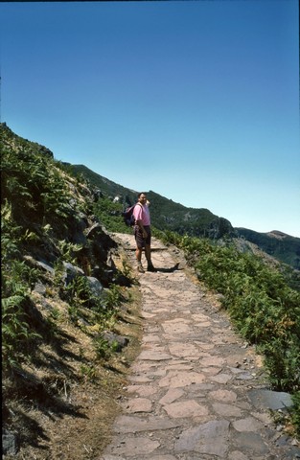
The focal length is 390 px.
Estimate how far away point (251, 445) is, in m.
4.205
